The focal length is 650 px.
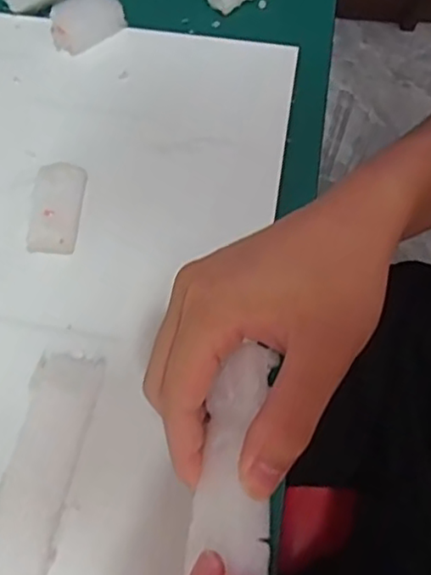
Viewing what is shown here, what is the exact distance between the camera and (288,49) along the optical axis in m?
0.423

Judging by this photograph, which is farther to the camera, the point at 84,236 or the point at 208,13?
the point at 208,13

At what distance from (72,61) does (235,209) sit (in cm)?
15.4

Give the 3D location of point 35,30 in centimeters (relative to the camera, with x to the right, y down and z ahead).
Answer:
(-12.4, -17.6, 42.3)

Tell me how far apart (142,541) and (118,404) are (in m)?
0.068

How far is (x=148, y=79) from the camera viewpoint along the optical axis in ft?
1.371

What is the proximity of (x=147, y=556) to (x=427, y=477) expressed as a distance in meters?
0.247

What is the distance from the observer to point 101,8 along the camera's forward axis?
422mm

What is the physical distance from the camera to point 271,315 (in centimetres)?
25.8

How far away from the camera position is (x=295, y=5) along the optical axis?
44.1 cm

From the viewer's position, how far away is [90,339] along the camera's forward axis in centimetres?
37.7

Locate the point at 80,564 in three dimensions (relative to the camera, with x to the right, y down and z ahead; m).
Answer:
(-0.069, 0.137, 0.355)

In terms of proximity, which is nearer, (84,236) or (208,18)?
(84,236)

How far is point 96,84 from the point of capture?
0.417 m

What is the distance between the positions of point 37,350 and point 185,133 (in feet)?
0.521

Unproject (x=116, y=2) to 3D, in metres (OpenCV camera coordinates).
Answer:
(-0.068, -0.195, 0.422)

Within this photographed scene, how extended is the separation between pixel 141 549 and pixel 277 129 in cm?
25.3

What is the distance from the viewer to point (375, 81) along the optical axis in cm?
121.5

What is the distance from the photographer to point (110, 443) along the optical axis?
36.3 centimetres

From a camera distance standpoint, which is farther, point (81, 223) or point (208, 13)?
point (208, 13)
